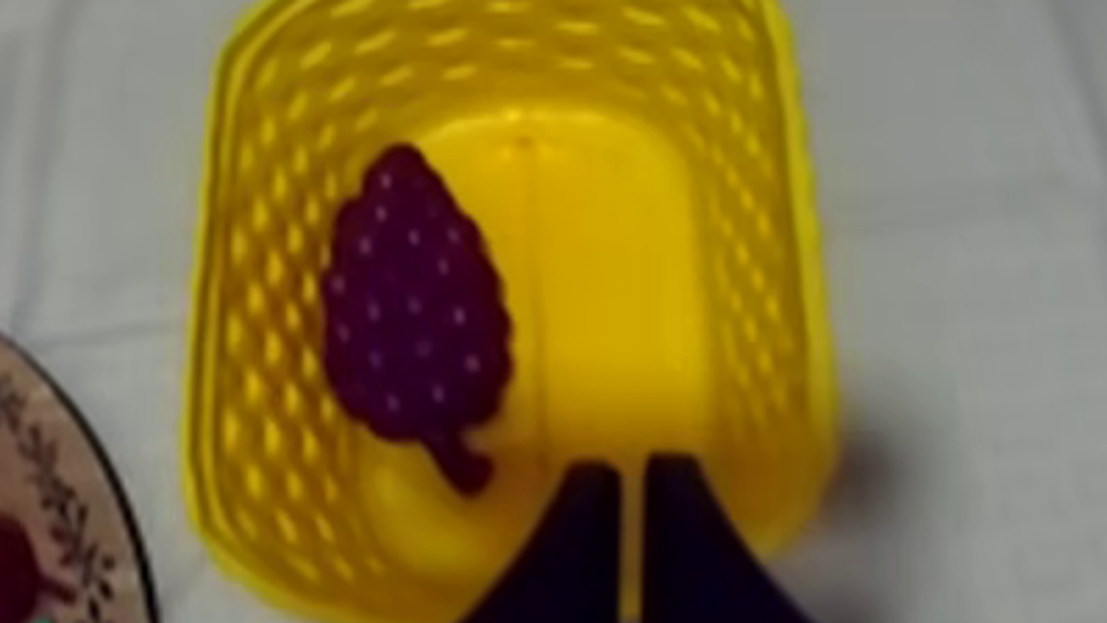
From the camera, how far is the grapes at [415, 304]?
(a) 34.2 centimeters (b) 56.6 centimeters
a
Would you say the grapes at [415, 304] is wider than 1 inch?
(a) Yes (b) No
a
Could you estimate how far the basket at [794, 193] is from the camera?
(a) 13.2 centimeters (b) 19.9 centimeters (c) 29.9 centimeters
c
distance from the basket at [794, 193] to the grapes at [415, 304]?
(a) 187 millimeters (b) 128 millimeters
b
